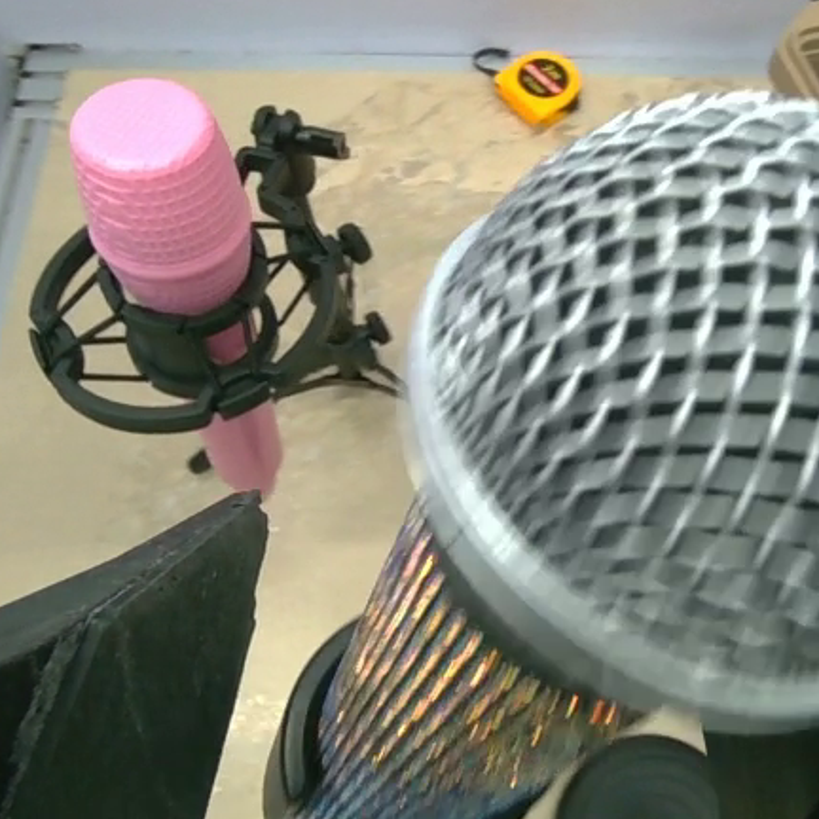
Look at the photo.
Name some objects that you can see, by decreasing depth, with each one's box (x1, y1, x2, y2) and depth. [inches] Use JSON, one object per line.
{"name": "yellow tape measure", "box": [472, 47, 582, 127], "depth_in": 24.7}
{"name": "pink microphone", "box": [68, 78, 282, 497], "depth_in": 8.5}

